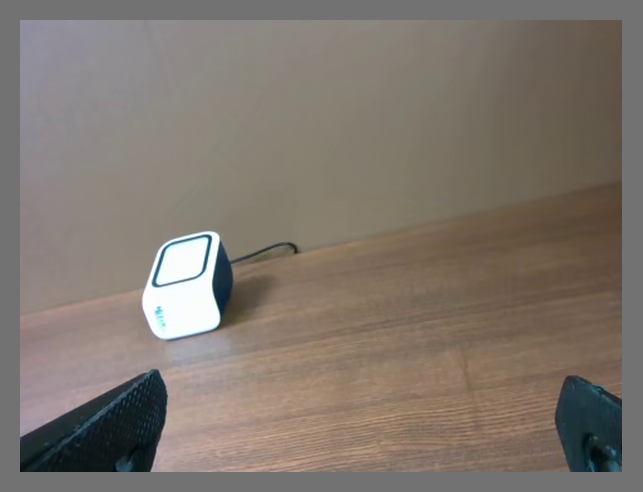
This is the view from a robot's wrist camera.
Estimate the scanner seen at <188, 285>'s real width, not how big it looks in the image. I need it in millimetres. 111
